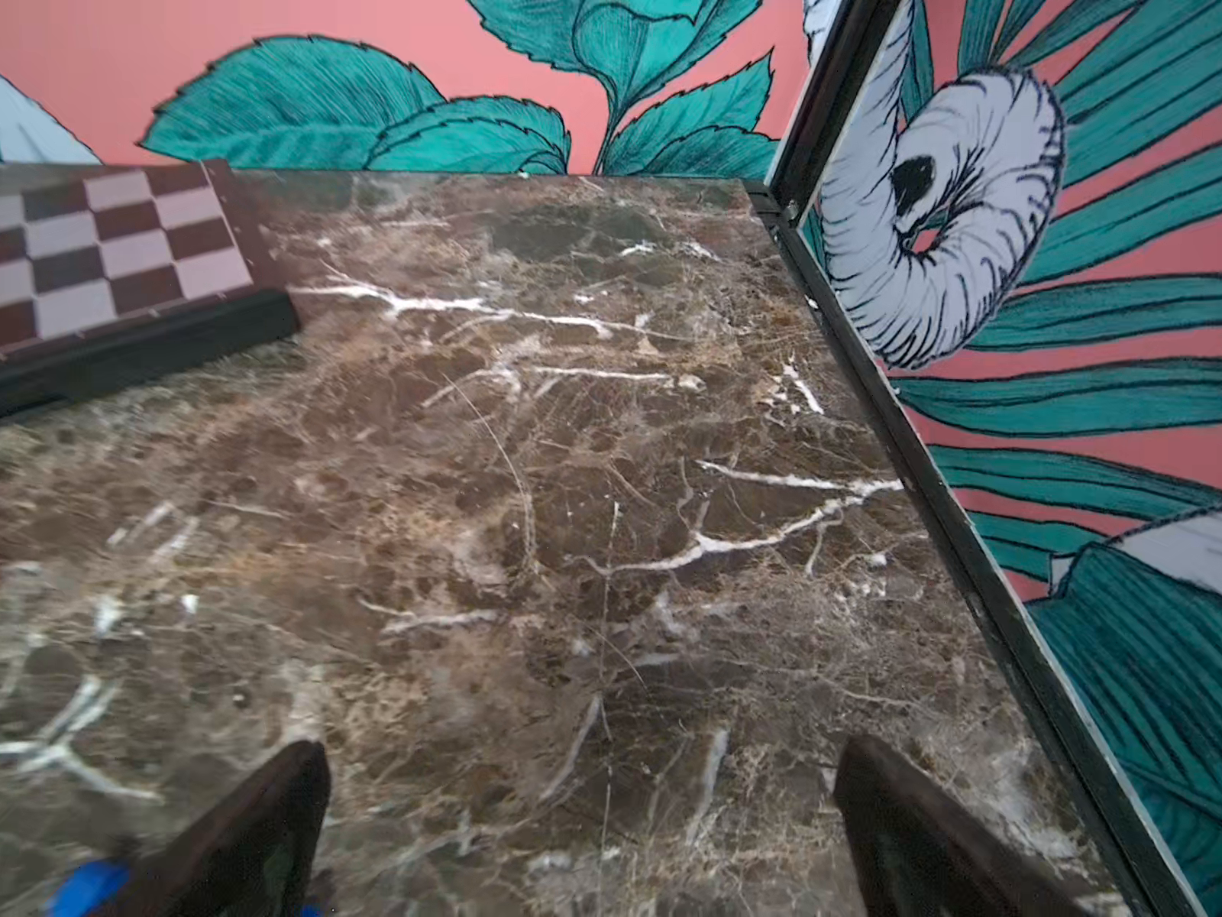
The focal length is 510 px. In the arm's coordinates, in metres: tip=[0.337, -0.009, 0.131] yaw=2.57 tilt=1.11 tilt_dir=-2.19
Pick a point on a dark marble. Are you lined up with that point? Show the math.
Dark marble: at (517, 536)
Where the gripper would land if it went straight down: (542, 824)
Gap right in the picture: about -0.018 m
Gap up in the picture: about 0.111 m
Picture right, in the arm's axes = (cos(yaw), sin(yaw)) = (cos(2.57), sin(2.57)) = (-0.841, 0.541)
Picture up, in the arm's axes = (-sin(yaw), cos(yaw)) = (-0.541, -0.841)
Move = gap right * picture right + gap up * picture up = -0.018 * (-0.841, 0.541) + 0.111 * (-0.541, -0.841) = (-0.045, -0.103) m
Goal = tip + move = (0.337, -0.009) + (-0.045, -0.103) = (0.292, -0.112) m
Length of the move = sqrt((-0.045)^2 + (-0.103)^2) = 0.112 m
Lined up (within 0.02 m)? 0.112 >= 0.02, so no
